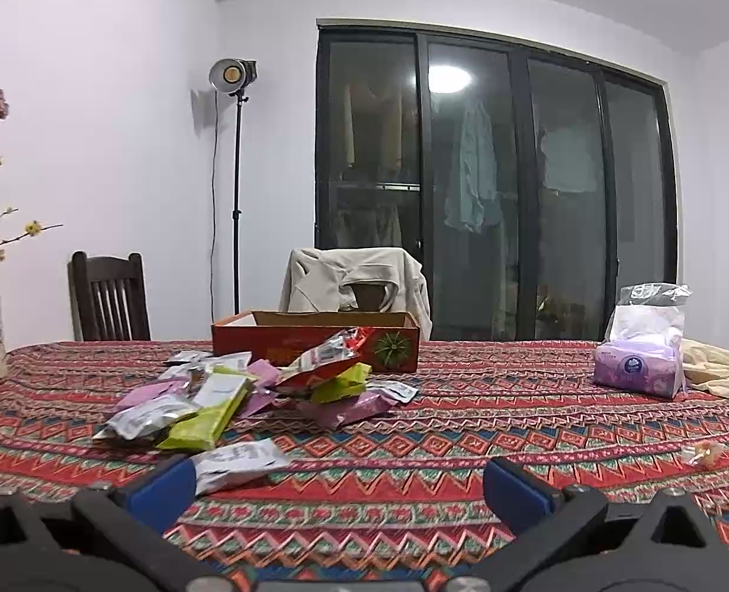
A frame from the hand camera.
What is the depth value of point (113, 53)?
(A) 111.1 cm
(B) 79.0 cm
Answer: A
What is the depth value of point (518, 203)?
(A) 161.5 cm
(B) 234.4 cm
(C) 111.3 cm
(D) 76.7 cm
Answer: B
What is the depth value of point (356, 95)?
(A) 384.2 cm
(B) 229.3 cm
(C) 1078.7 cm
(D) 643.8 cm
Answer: B
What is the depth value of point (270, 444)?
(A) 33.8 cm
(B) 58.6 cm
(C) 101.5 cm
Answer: A
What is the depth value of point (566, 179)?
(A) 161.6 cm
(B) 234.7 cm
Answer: B
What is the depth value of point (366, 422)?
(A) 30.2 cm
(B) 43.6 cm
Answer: B
